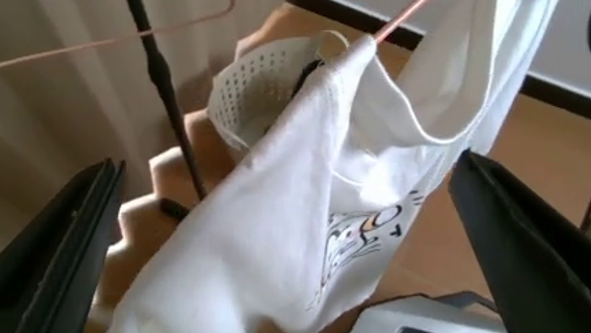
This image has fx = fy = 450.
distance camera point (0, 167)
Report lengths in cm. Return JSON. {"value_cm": 87.9}
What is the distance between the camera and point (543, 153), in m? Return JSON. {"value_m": 1.639}
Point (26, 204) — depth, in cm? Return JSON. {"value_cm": 100.3}
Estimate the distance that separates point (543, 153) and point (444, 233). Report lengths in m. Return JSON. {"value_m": 0.498}
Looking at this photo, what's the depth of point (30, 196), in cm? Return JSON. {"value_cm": 100.0}
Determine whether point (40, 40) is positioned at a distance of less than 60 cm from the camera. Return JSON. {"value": false}
